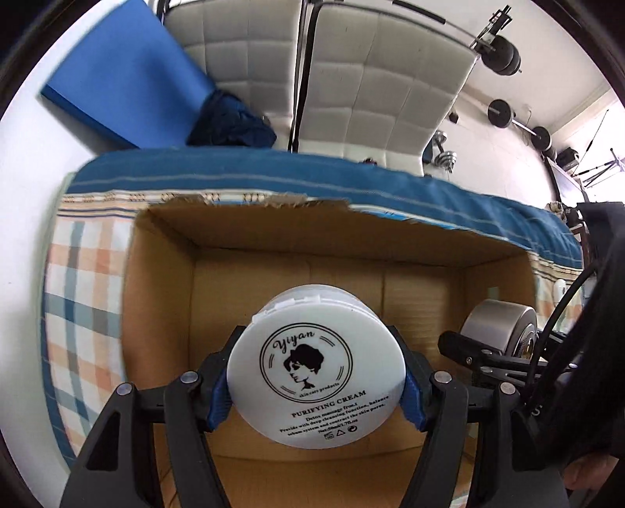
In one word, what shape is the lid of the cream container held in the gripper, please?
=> Round
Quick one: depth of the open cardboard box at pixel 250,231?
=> 18.1 cm
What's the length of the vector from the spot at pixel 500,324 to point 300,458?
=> 24.0 cm
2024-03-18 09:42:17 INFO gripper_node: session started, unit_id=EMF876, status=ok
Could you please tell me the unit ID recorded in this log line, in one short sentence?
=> The unit ID is EMF876.
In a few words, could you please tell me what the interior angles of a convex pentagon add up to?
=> 540 degrees
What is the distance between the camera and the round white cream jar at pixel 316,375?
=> 8.3 cm
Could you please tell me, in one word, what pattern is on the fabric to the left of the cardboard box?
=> Checked
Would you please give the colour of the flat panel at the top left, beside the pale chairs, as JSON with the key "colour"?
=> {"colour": "blue"}
